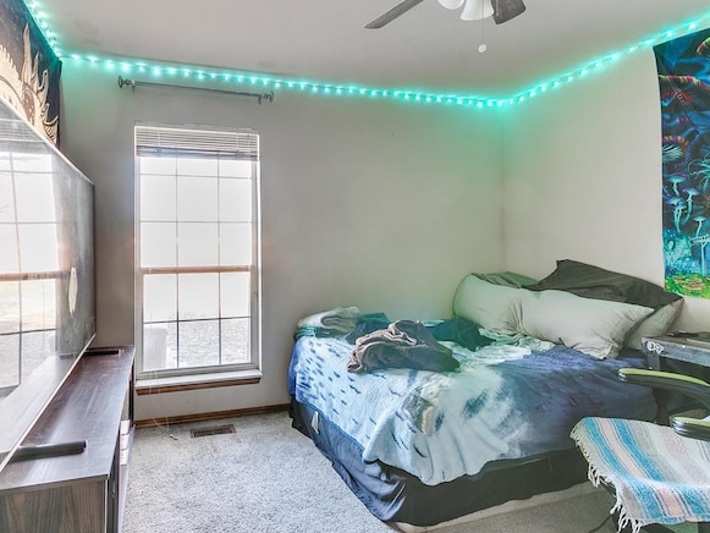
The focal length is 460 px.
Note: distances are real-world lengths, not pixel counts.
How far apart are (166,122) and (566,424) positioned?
10.0ft

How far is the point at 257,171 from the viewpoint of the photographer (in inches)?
134

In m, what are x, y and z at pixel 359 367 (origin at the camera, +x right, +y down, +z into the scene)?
(0.02, 0.53, 2.38)

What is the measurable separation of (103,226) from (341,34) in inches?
78.4

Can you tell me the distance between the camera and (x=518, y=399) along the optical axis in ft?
6.99

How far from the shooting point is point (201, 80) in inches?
126

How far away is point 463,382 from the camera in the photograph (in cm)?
210

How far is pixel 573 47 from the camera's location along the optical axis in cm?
289

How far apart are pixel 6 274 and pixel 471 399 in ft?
5.79

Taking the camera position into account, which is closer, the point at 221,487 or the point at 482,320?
the point at 221,487

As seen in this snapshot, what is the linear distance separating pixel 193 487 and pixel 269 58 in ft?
8.57

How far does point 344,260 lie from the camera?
3.62m

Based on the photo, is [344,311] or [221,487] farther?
[344,311]

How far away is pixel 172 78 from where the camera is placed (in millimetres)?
3154

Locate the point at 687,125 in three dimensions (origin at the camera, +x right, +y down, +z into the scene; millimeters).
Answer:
(1902, -809, 2646)

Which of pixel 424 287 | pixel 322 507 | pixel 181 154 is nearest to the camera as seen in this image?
pixel 322 507

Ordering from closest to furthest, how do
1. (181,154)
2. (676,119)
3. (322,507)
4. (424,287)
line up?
(322,507) < (676,119) < (181,154) < (424,287)

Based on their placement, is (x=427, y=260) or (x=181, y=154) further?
(x=427, y=260)

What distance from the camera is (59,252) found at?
5.63 ft

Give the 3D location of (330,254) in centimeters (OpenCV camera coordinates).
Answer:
(-19, -9, 358)

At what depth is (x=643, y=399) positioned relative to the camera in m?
2.41

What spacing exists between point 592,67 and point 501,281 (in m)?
1.67

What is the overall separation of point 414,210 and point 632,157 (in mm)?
1568
